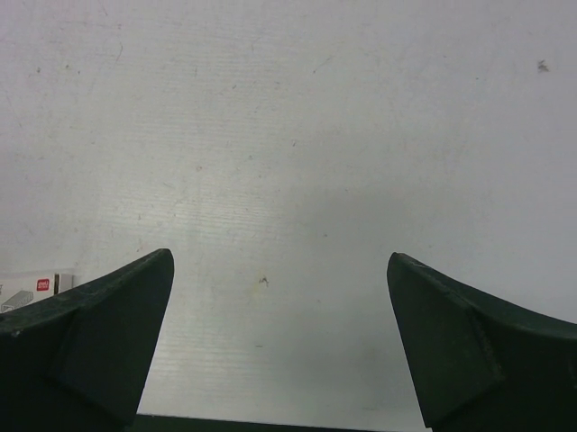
the box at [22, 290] separation from fingertips ... 22.2 centimetres
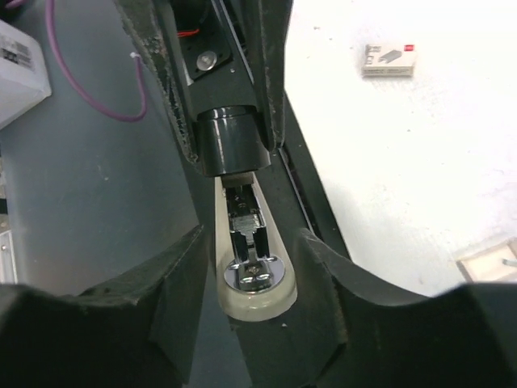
the small staple box at [386, 60] separation from fingertips ... 28.9 centimetres
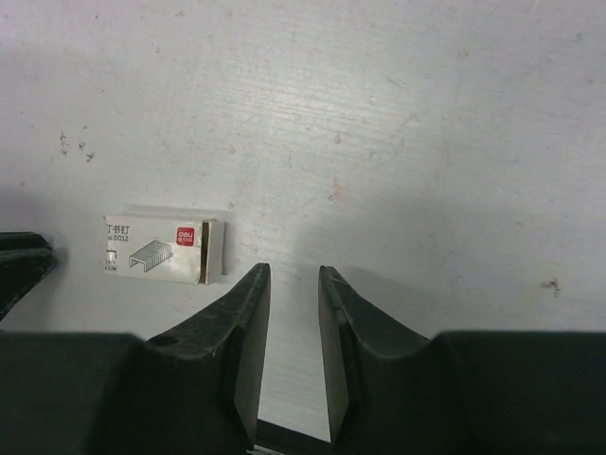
the small white staple box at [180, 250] separation from fingertips ... 5.8 centimetres
